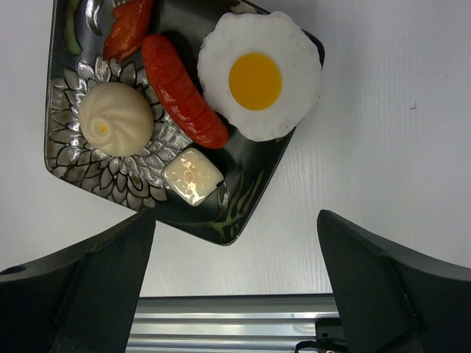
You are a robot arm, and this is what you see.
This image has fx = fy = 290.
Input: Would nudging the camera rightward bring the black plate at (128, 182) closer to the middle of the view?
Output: No.
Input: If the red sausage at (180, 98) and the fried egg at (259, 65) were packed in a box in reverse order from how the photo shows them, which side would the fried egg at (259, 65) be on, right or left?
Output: Left.
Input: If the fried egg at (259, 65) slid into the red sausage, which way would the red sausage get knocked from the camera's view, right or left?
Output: Left.
